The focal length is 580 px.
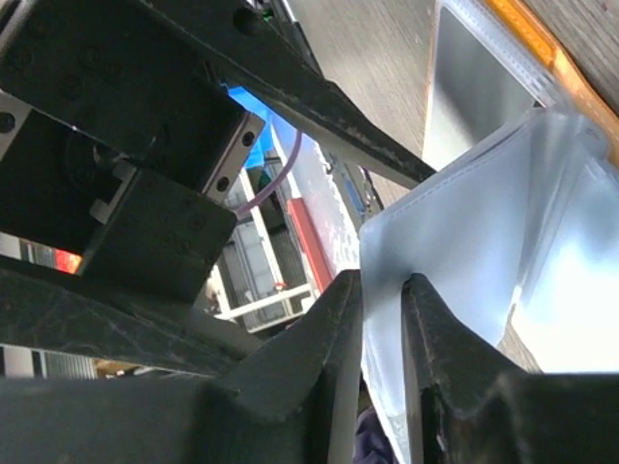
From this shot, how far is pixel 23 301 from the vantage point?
160 mm

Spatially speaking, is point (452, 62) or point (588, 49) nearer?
point (588, 49)

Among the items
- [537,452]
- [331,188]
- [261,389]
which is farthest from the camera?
[331,188]

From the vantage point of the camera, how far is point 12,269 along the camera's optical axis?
0.520 ft

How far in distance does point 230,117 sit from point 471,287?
4.23 inches

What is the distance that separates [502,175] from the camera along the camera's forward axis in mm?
136

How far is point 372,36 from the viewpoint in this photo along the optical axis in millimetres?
287

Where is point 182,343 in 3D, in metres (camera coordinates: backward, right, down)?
(-0.171, -0.035, 0.031)

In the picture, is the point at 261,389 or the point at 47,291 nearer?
the point at 261,389

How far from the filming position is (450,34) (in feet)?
0.548

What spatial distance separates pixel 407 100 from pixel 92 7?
14.6 centimetres

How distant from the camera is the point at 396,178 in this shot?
18.2cm

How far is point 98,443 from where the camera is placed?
0.034 m

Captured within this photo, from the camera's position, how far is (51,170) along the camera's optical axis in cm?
18.6

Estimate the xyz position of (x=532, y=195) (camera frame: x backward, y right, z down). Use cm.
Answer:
(-14.3, 5.7, -0.9)

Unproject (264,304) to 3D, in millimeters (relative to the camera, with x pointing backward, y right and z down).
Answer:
(-4102, -291, 496)

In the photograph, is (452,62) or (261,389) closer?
(261,389)

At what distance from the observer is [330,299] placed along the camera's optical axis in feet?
0.391

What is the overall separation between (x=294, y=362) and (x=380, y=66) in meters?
0.232

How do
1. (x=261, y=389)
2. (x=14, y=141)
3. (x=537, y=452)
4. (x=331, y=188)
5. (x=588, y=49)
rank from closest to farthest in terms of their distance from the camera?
(x=537, y=452)
(x=261, y=389)
(x=588, y=49)
(x=14, y=141)
(x=331, y=188)

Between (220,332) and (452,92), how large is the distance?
4.17 inches

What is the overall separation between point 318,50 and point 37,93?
0.996 ft

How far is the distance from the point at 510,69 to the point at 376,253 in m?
0.059
